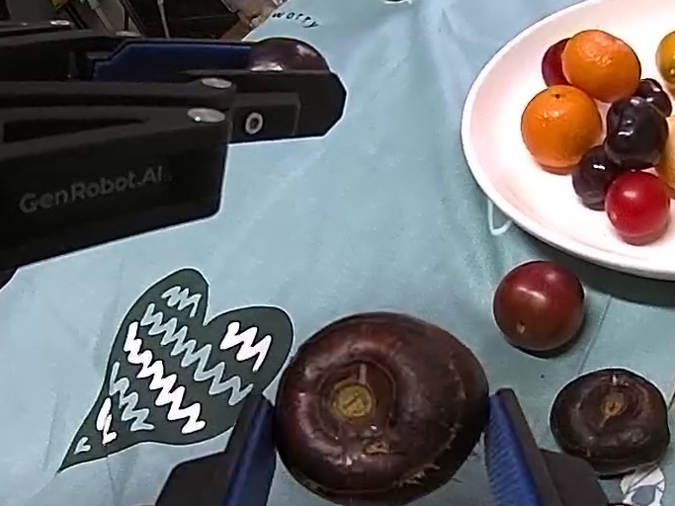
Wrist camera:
**Question:** Rotating the image by a half turn, which half holds the red plum, right or left?
**Answer:** Left

**Question:** Suppose the planner flips the frame vertically. Which side, right or left, holds the red plum?
**Answer:** Right

